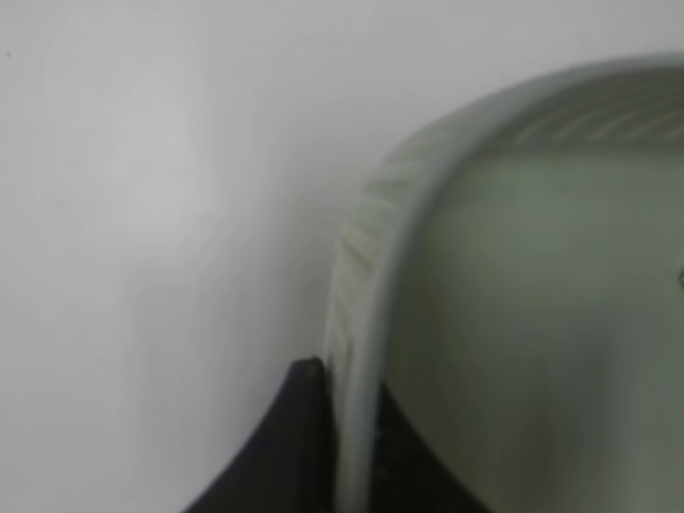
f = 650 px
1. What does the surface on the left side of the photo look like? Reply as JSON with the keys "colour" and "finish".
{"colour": "white or light grey", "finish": "smooth"}
2. Is the spot at column 555, row 201 nearer to the point the photo was taken from than the spot at column 96, row 211? Yes or no?
Yes
3. distance the spot at column 96, row 211 and the basket wall located at column 530, row 272
Answer in inches. Reply in plain English.
Straight-line distance, the spot at column 96, row 211 to the basket wall located at column 530, row 272: 5.7 inches.
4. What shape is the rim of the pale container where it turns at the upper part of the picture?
The rim bends round in a smooth, rounded curve.
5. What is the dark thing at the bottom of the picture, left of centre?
Probably the gripper's dark fingers or jaws
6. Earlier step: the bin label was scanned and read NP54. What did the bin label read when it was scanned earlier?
The bin label read NP54.
7. For this image, determine the depth of the basket wall located at column 530, row 272. Answer in inches. Answer in a sentence.
From the look of it, the basket wall located at column 530, row 272 is 7.5 inches from the camera.
